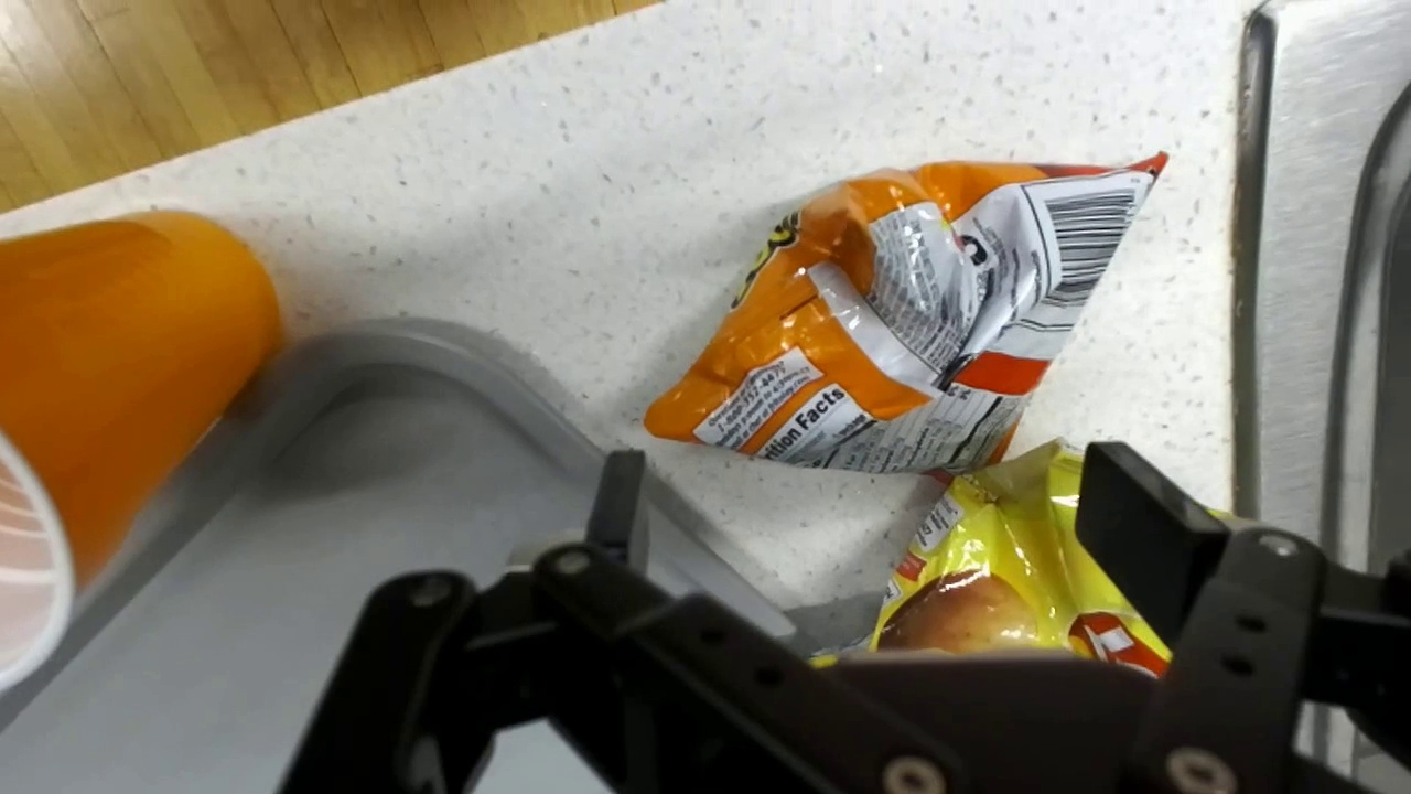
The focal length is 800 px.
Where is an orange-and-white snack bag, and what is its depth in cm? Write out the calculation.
Position in the image: (882, 319)
Edge pixels: (780, 222), (1045, 371)
Span in the image = sqrt((1045 - 780)**2 + (371 - 222)**2) = 304 px
Actual span ~ 8.7 cm
Distance = focal length * actual span / span in the image = 800 * 8.7 / 304 = 22.9 cm
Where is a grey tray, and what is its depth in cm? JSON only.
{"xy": [419, 462], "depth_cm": 27.6}
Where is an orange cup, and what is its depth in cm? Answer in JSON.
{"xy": [132, 365], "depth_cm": 18.1}
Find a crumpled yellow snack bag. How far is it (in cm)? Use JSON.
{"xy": [1035, 551], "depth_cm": 24.7}
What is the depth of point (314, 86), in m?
0.233
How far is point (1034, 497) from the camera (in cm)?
24.0
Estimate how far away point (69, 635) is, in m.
0.298
